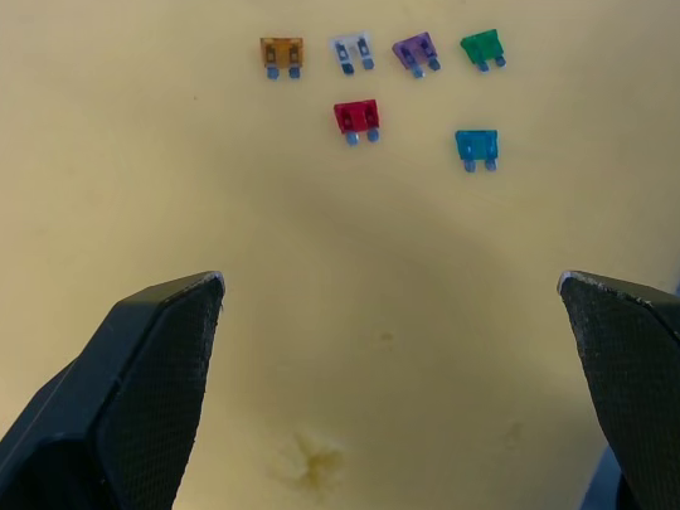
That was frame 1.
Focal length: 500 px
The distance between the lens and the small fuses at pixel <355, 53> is 228 mm.
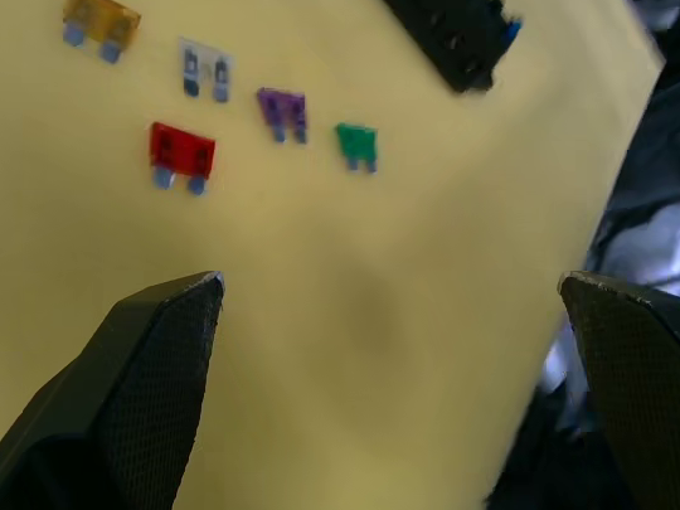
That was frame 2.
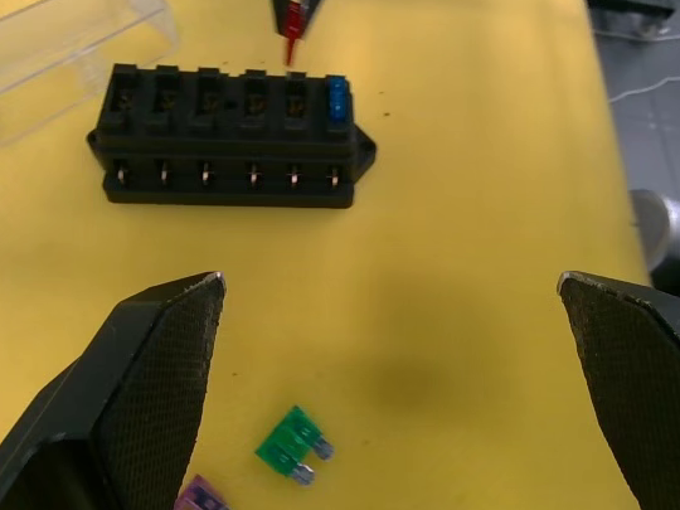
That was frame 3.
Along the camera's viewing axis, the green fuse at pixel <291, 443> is 143 mm out.
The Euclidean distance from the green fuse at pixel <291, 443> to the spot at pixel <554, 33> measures 252 mm.
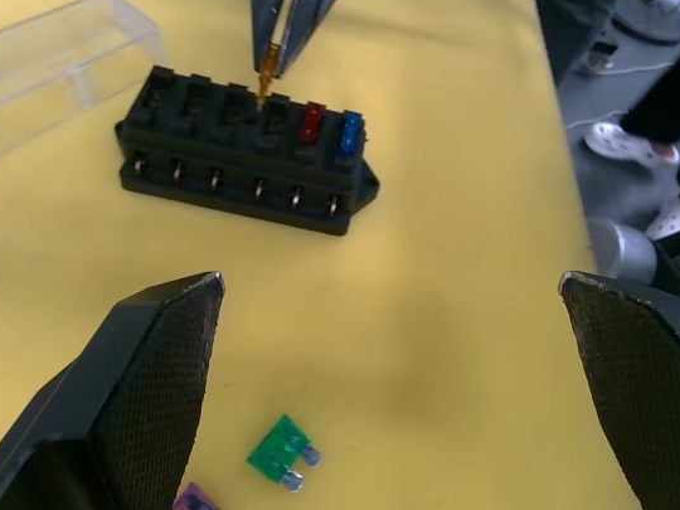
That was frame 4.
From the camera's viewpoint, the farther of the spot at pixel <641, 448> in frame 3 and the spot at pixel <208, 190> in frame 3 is the spot at pixel <208, 190> in frame 3.
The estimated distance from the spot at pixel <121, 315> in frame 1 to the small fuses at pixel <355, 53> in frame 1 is 190 mm.
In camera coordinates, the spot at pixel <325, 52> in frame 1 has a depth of 227 mm.
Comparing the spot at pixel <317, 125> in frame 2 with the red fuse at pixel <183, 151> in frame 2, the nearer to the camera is the red fuse at pixel <183, 151> in frame 2.
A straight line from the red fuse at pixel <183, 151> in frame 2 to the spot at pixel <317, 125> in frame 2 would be 62 mm long.
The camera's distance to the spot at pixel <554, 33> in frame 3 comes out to 267 mm.
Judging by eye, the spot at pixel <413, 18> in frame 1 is 236 mm from the camera.
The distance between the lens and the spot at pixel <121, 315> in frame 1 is 73 mm.
